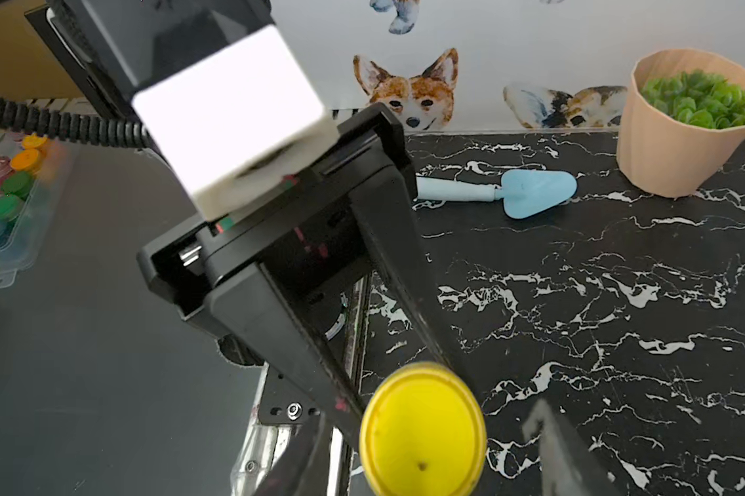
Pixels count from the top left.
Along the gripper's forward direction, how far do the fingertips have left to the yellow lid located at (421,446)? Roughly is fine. ~0.01 m
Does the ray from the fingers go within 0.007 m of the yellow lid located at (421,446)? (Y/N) N
